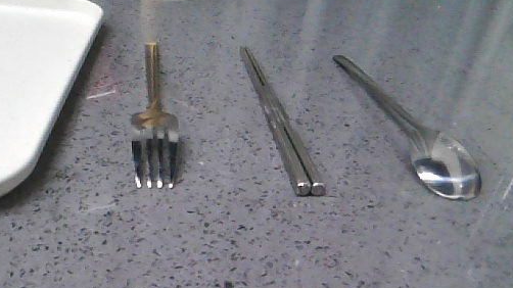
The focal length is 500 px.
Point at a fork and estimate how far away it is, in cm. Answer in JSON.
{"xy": [155, 135], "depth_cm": 23.7}
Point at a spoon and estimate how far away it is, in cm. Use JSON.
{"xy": [441, 161], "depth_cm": 26.9}
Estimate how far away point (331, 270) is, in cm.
19.9
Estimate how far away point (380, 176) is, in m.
0.259
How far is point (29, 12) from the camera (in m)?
0.396
